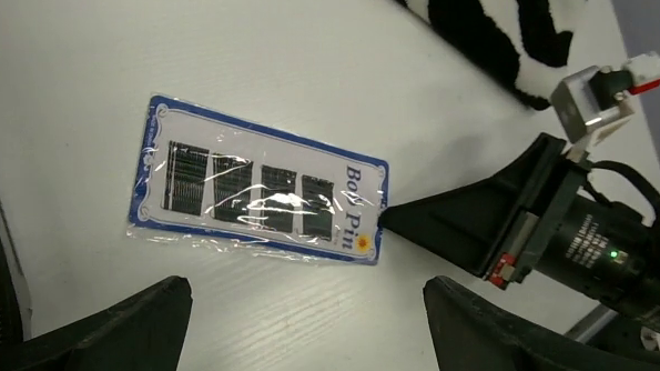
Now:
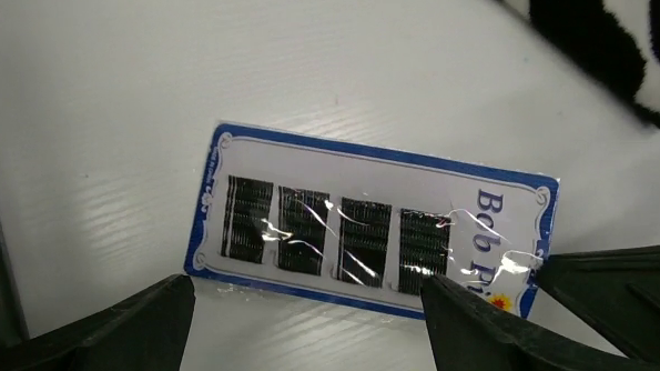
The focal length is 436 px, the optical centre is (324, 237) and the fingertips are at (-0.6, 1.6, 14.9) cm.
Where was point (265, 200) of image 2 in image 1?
[201, 163]
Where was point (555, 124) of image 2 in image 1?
[456, 106]
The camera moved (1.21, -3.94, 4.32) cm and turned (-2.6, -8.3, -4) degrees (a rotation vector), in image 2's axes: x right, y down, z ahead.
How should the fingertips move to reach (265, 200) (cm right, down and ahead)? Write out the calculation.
In image 1: (201, 163)
Lens distortion: small
Without the rotation = (201, 163) rotated by (2.6, 8.3, 4) degrees = (272, 139)
Parallax in y = 139 − 200 = -61 px
Pixels from centre = 139 − 237 = -98 px
Depth = (focal length × move down − pixels from centre × move ahead) ÷ parallax = (436 × (-3.94) − (-98) × 4.32) ÷ (-61) = (-1717.84 − (-423.36)) ÷ (-61) = -1294.48 ÷ (-61) = 21.2 cm
Right of the camera = (x − centre x) × depth ÷ focal length = (265 − 324) × 21.2 ÷ 436 = -2.9 cm
Down from the camera = (y − centre y) × depth ÷ focal length = (200 − 237) × 21.2 ÷ 436 = -1.8 cm
Offset = (right, down, depth) − fingertips = (-2.9, -1.8, 21.2) − (-0.6, 1.6, 14.9) = (-2.3, -3.4, 6.3) cm
Is that point where the fingertips would close? no
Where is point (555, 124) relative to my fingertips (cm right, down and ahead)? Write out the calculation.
In image 1: (456, 106)
Lens distortion: small
Without the rotation = (456, 106) rotated by (2.6, 8.3, 4) degrees = (542, 88)
Parallax in y = 88 − 124 = -36 px
Pixels from centre = 88 − 237 = -149 px
Depth = (focal length × move down − pixels from centre × move ahead) ÷ parallax = (436 × (-3.94) − (-149) × 4.32) ÷ (-36) = (-1717.84 − (-643.68)) ÷ (-36) = -1074.16 ÷ (-36) = 29.8 cm
Right of the camera ≈ 16.0 cm
Down from the camera ≈ -7.7 cm
Offset = (right, down, depth) − fingertips = (16.0, -7.7, 29.8) − (-0.6, 1.6, 14.9) = (16.6, -9.3, 14.9) cm
Is that point where the fingertips would close? no
